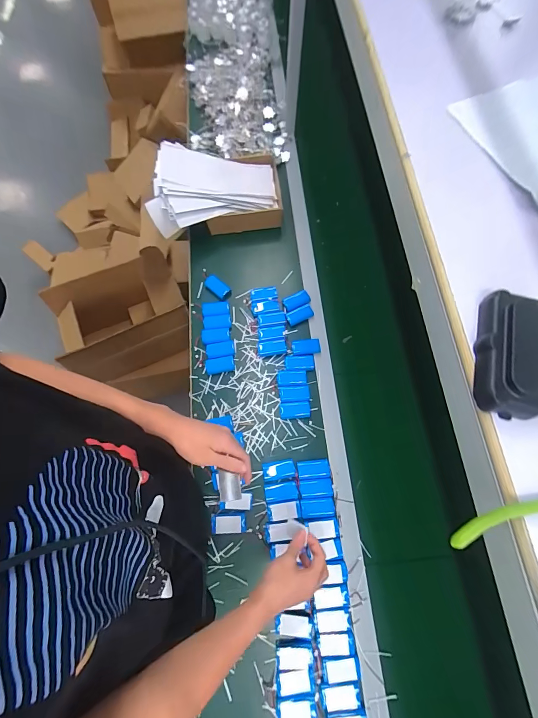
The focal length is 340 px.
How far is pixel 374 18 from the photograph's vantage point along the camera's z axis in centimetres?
49.7

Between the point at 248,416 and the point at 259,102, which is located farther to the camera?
the point at 259,102

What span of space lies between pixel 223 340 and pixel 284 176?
0.545m

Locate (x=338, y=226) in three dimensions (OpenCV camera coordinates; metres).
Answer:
(0.193, -0.366, 0.935)

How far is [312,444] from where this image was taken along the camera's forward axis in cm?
73.5

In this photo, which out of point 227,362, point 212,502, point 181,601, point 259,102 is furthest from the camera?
point 259,102

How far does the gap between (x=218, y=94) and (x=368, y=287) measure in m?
0.757

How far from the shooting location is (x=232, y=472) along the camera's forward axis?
510 mm

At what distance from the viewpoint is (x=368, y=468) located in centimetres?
85.3

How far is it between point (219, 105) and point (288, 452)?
3.375 feet

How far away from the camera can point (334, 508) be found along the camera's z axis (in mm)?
688

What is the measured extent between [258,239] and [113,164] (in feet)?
3.545

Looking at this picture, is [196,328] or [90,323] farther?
[90,323]

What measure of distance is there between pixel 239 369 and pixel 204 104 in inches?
33.95

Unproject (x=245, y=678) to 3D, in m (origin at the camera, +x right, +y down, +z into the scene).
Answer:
(-0.042, 0.570, 0.603)

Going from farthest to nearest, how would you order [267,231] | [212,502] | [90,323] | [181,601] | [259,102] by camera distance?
[90,323] → [259,102] → [267,231] → [212,502] → [181,601]

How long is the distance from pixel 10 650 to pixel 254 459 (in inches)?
21.71

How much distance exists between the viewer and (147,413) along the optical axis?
48.9cm

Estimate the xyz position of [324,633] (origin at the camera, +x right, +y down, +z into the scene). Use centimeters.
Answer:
(10.1, 49.8, 61.1)

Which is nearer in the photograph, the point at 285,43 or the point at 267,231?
the point at 267,231

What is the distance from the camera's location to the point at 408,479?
2.708 ft

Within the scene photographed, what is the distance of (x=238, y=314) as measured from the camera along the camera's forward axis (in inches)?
33.35

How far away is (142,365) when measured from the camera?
3.954ft
